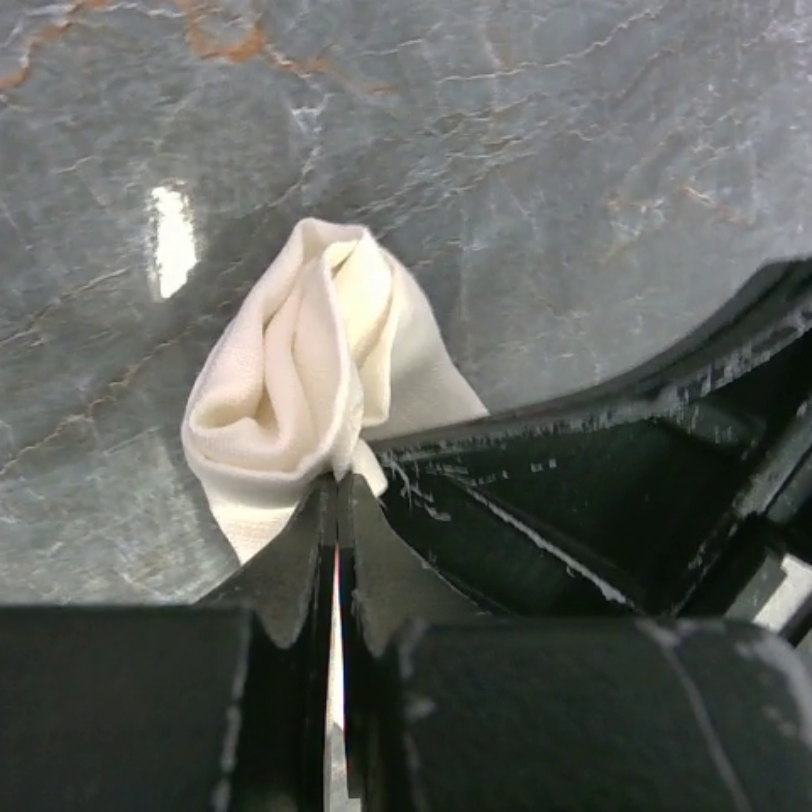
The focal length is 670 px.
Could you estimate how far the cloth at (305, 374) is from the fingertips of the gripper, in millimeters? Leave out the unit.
27
